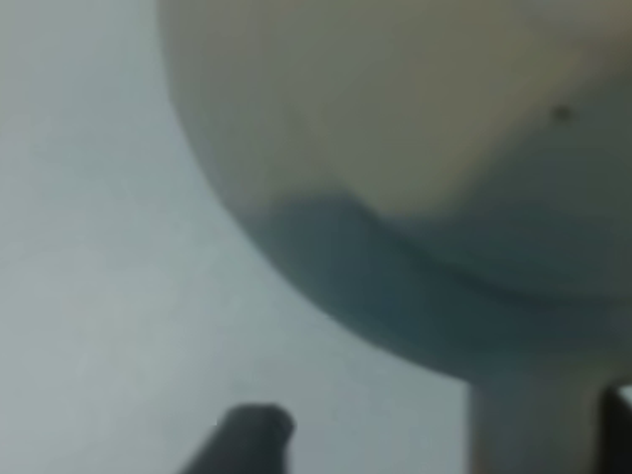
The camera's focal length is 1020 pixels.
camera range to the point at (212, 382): 18 centimetres
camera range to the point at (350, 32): 15 centimetres
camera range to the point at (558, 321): 16 centimetres
